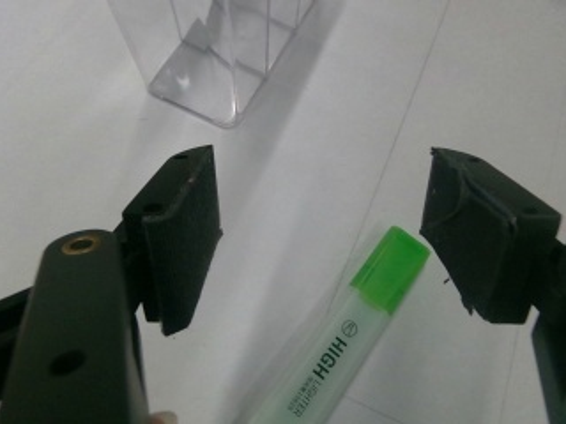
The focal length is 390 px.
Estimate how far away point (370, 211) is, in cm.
20.9
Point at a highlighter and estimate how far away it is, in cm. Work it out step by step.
Location: (303, 398)
Opposite edges: (322, 324), (365, 356)
Size in the image = sqrt((365 - 322)^2 + (356 - 324)^2) = 54 px
Real size ≈ 2.4 cm
Depth = focal length * real size / size in the image = 390 * 2.4 / 54 = 17.3 cm
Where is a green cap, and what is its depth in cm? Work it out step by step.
Location: (386, 274)
Opposite edges: (368, 302), (412, 236)
Size in the image = sqrt((412 - 368)^2 + (302 - 236)^2) = 79 px
Real size ≈ 4.0 cm
Depth = focal length * real size / size in the image = 390 * 4.0 / 79 = 19.7 cm
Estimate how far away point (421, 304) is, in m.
0.193
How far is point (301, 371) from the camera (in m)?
0.167
